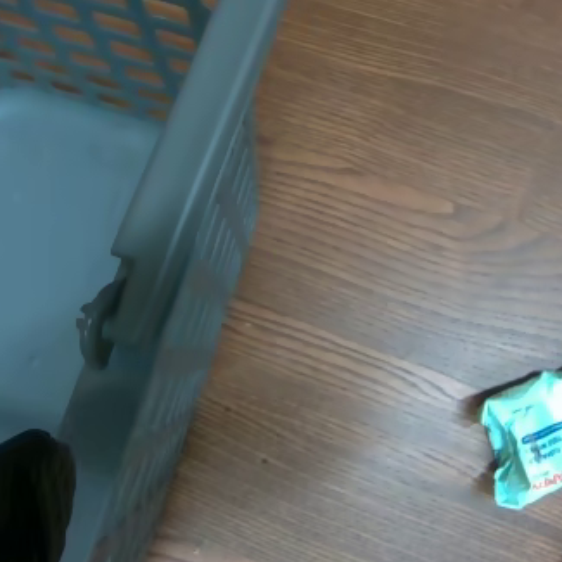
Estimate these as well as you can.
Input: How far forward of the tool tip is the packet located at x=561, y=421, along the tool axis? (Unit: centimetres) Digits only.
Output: 21.4
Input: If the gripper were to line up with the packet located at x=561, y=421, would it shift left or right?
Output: right
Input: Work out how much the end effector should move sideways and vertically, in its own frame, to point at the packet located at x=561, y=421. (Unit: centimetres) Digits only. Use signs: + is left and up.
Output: (-14.9, -17.9)
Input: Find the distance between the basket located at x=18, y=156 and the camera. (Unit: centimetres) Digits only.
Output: 40.0
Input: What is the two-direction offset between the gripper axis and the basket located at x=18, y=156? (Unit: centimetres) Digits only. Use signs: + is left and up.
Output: (22.6, -3.2)
